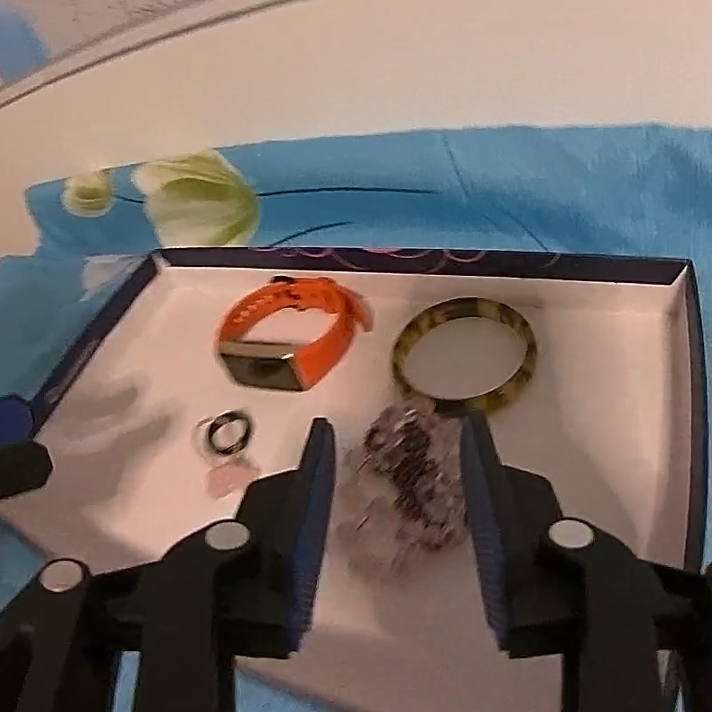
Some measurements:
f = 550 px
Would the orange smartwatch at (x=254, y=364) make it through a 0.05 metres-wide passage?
No
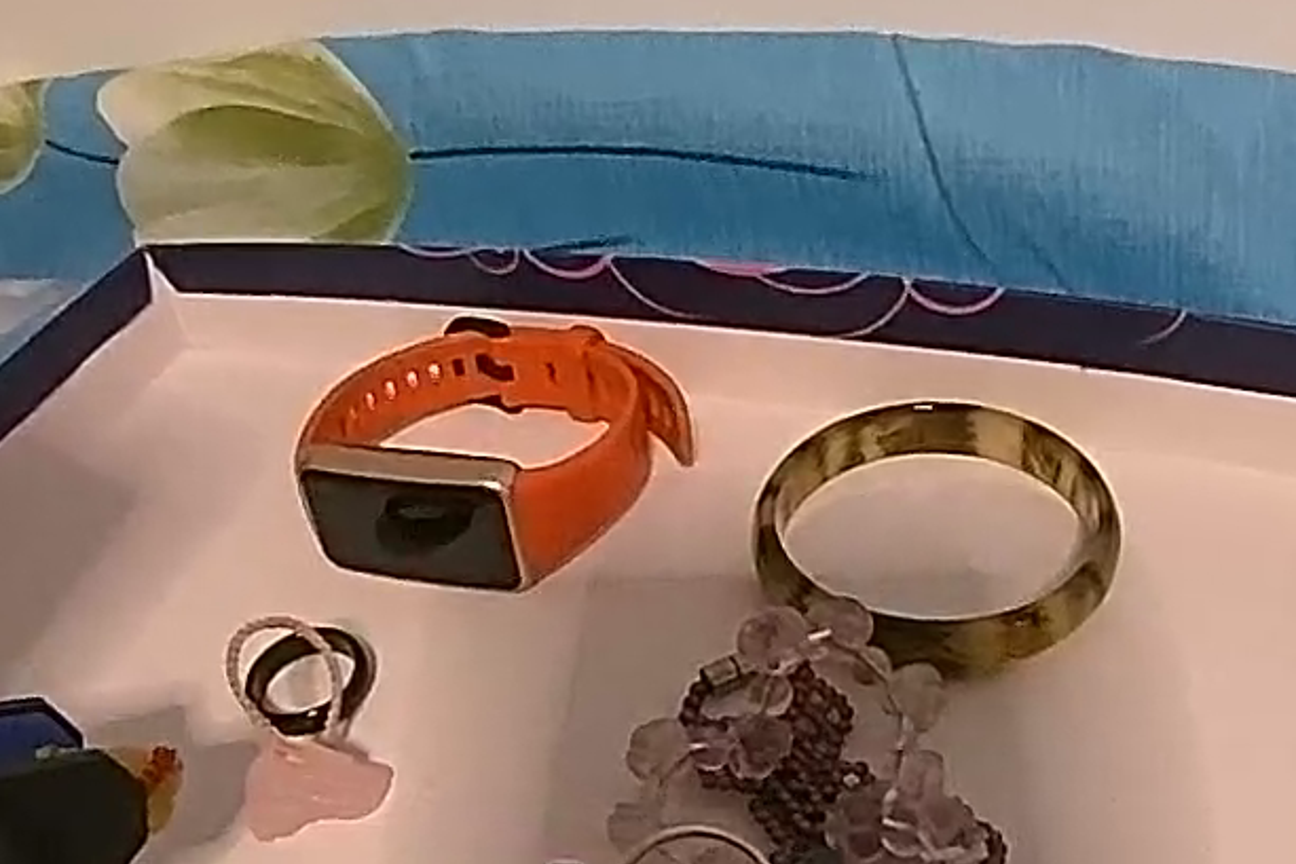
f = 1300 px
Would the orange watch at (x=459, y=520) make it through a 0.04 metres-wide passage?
No
